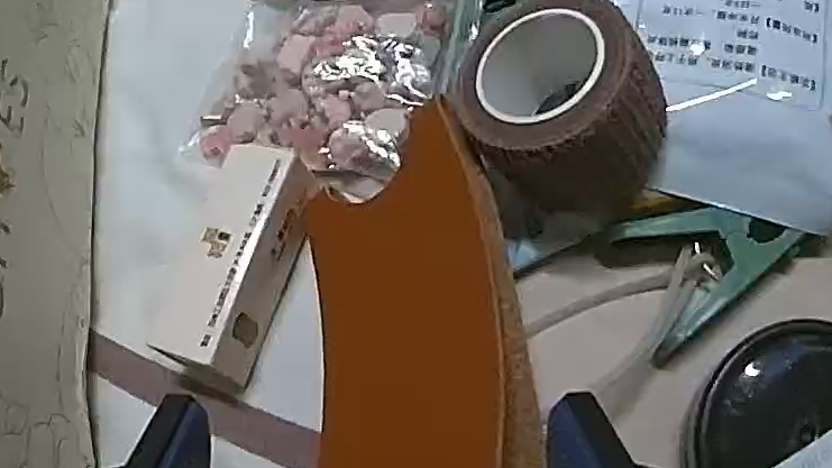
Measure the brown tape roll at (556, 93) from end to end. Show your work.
Actual size ≈ 4.8 cm
Opposite edges: (507, 11), (627, 203)
Apparent size = √((627 - 507)² + (203 - 11)²) = 226 px
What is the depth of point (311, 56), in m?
0.177
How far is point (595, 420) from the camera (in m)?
0.099
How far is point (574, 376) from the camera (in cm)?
13.9
